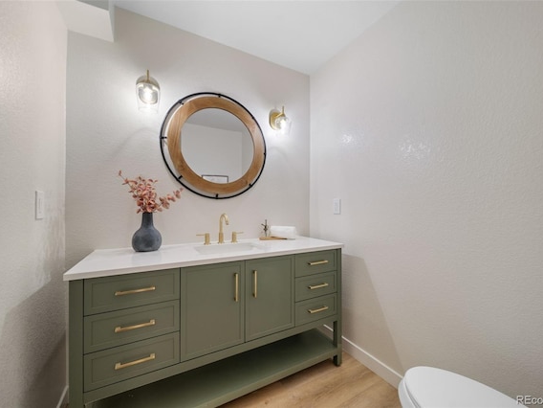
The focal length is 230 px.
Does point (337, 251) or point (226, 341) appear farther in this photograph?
point (337, 251)

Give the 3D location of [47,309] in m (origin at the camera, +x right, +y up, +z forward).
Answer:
(-1.19, -0.56, 1.22)

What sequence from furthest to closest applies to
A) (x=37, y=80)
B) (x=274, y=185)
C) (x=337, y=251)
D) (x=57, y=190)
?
(x=274, y=185) > (x=337, y=251) > (x=57, y=190) > (x=37, y=80)

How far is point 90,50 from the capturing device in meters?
1.47

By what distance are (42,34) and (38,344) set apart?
1513 mm

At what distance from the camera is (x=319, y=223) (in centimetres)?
217

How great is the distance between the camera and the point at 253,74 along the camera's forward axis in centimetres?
201

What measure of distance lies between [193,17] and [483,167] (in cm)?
203

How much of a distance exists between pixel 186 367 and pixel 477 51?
2.17 m

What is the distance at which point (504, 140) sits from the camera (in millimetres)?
1043

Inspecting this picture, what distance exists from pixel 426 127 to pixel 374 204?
0.58m

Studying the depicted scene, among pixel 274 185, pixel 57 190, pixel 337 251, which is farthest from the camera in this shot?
pixel 274 185

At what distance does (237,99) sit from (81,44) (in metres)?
1.04

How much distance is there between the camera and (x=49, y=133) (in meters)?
1.21

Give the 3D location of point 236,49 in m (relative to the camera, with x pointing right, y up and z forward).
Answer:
(-0.29, 1.30, 1.93)

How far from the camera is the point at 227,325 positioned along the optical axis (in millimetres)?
1283

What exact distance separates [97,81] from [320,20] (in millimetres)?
1580

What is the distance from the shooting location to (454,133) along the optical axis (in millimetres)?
1218

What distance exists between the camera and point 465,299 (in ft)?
3.85

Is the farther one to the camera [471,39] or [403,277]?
[403,277]

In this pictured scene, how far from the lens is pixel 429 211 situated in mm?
1335

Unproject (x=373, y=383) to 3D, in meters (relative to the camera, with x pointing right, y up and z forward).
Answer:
(0.68, -1.19, 1.51)
